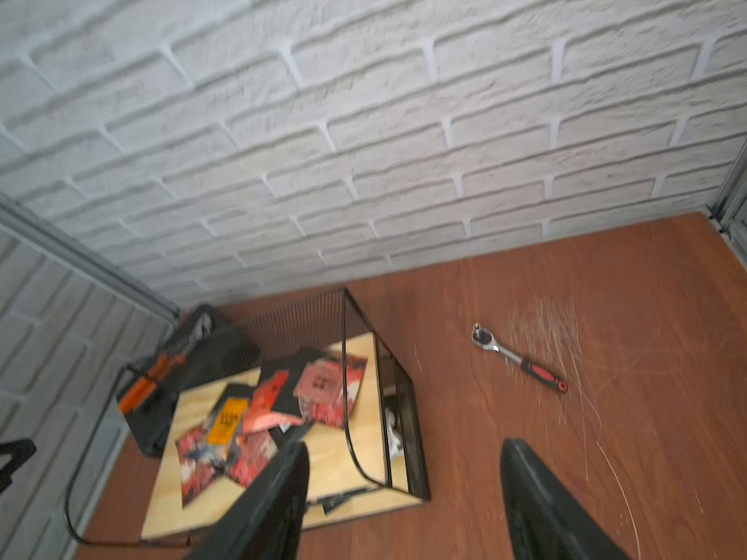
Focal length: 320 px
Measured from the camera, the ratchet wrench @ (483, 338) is 0.519 m away.
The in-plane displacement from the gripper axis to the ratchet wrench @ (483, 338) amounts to 0.118 m right and 0.222 m down.
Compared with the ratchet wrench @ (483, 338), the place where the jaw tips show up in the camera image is lower.
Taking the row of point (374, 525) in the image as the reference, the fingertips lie above it.
